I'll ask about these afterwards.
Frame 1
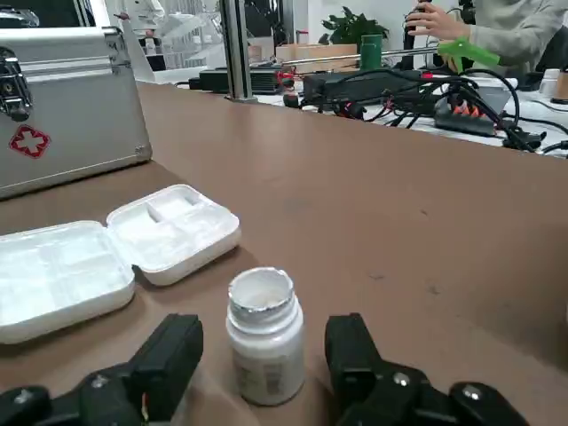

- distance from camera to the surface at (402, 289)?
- 21.2 cm
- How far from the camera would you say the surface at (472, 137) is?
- 51.6 cm
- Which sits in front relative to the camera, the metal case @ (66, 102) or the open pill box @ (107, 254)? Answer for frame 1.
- the open pill box
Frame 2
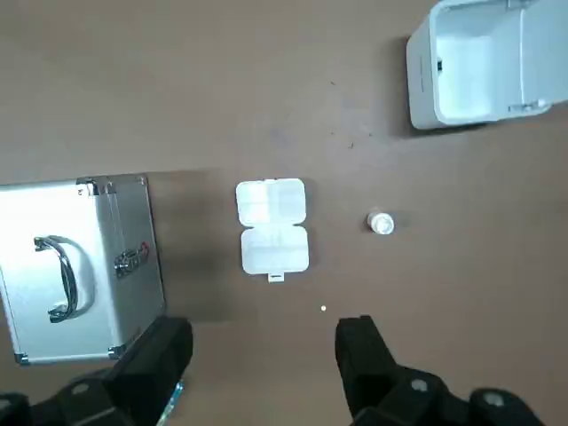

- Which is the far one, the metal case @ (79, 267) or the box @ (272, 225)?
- the box
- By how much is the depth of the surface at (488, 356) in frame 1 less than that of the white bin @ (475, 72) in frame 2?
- 35.7 cm
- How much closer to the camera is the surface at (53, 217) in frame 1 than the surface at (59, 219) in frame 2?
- 11.0 cm
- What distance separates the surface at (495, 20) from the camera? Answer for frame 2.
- 46.7 cm
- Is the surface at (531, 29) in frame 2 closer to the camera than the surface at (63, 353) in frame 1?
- no
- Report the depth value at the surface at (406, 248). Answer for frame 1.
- 25.1 cm
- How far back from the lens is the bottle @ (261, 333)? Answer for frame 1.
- 13.1 cm
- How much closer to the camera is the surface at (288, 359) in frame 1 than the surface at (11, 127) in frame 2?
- 43.3 cm
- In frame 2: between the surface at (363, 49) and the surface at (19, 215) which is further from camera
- the surface at (363, 49)
